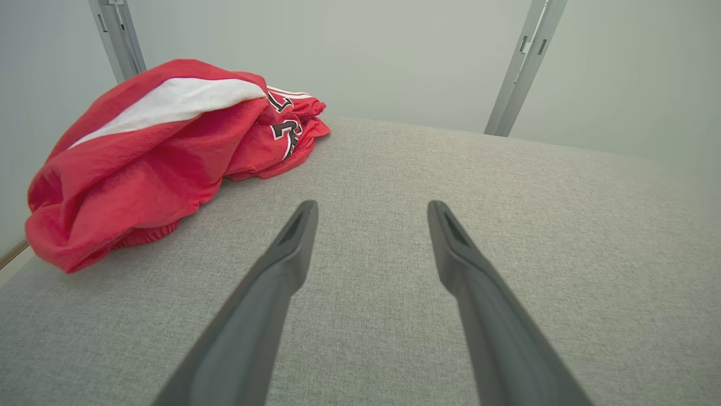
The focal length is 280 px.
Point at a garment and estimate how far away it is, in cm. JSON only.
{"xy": [151, 157], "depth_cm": 21.5}
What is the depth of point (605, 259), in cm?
25.3
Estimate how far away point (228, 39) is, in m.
0.690
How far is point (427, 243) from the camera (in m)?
0.251
